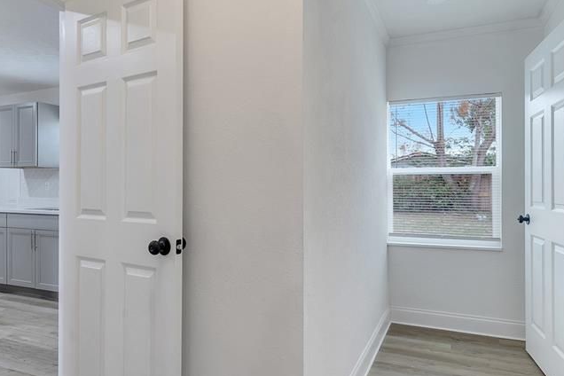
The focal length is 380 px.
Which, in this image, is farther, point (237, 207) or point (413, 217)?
point (413, 217)

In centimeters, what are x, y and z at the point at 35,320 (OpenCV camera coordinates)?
(-226, 123, 372)

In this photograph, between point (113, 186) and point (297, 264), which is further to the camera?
point (113, 186)

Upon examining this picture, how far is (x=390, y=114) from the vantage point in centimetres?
344

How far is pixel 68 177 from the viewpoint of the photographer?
194 centimetres

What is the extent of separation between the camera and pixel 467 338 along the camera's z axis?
296 cm

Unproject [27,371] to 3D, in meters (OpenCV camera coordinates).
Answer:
(-1.66, 1.21, 2.66)

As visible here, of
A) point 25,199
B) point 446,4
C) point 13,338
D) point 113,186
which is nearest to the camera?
point 113,186

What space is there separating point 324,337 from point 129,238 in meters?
0.96

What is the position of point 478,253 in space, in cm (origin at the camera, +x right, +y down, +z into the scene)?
(163, 54, 306)

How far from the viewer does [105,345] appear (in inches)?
70.4

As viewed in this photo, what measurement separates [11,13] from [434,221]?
383 cm

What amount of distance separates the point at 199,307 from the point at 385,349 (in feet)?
5.74

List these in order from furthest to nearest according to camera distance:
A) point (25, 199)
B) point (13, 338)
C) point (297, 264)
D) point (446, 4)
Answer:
1. point (25, 199)
2. point (13, 338)
3. point (446, 4)
4. point (297, 264)

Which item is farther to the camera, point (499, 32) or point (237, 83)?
point (499, 32)

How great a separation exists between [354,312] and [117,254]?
1339mm

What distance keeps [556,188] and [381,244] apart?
4.40 ft

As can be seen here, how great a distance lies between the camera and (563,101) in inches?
79.6

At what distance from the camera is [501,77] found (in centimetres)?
297

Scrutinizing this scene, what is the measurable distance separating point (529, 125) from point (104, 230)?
2.72m

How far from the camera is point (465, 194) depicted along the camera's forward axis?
3177mm

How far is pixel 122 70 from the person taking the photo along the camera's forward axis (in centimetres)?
173

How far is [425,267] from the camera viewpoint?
3.23 meters
